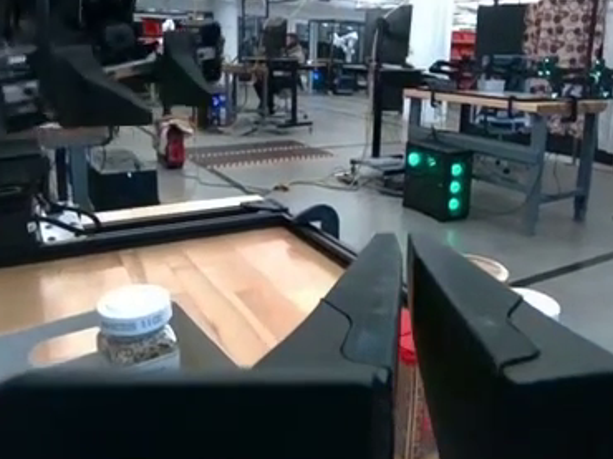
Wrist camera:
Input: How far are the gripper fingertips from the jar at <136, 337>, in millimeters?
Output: approx. 263 millimeters
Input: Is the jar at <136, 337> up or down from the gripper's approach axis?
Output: down
